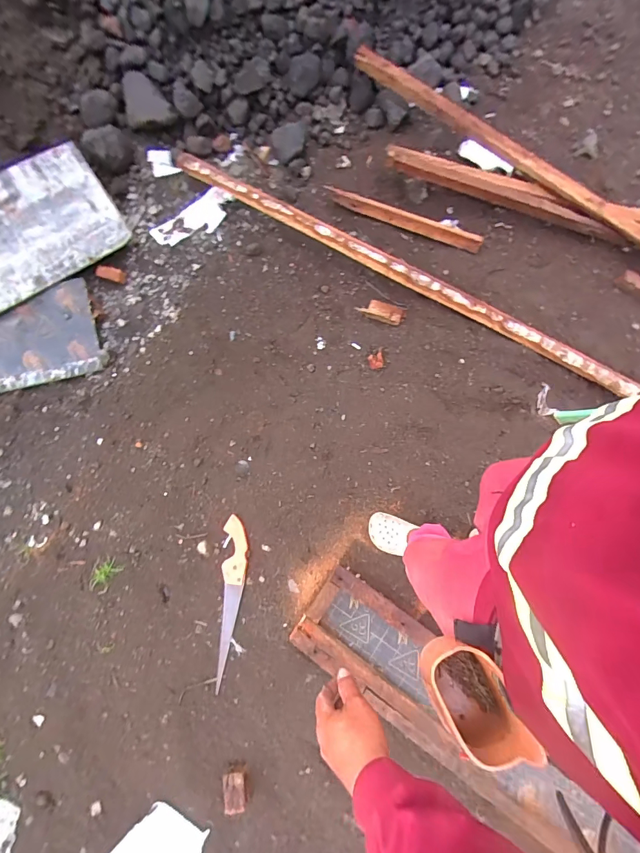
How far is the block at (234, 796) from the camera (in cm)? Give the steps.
Endpoints: (233, 770), (236, 815)
True size ≈ 12.0 cm
Apparent size = √((236 − 233)² + (815 − 770)²) = 45 px
Focal length ≈ 390 px
Distance = focal length × true size / apparent size = 390 × 12.0 / 45 = 104.0 cm
